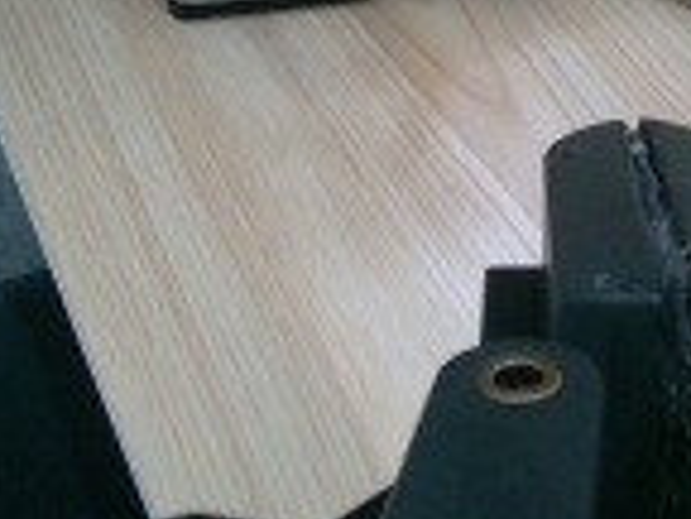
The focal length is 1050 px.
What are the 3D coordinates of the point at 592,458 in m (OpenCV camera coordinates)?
(0.015, 0.012, 0.063)

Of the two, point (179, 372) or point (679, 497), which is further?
point (179, 372)

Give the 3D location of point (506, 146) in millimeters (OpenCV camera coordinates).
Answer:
(35, -24, 223)

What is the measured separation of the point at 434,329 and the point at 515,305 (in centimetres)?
11.7

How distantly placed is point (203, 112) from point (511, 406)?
0.604ft

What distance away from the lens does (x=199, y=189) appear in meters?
0.23

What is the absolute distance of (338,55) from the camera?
0.24m

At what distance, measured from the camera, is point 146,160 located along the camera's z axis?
0.783ft

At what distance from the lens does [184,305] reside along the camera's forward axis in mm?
217

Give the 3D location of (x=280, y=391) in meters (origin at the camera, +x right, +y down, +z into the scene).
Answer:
(-0.011, 0.024, 0.204)

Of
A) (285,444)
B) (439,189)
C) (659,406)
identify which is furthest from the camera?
(439,189)

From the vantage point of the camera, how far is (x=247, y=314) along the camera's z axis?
0.702 feet

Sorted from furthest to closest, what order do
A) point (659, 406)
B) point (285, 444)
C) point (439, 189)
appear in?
1. point (439, 189)
2. point (285, 444)
3. point (659, 406)

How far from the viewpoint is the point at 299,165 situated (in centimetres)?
23.0

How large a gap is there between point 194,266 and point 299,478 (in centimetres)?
5.1

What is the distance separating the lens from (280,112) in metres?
0.24

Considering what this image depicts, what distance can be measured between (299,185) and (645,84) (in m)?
0.08

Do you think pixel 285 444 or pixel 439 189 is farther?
pixel 439 189

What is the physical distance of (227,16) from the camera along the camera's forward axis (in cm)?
25.7

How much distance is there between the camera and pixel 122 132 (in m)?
0.24
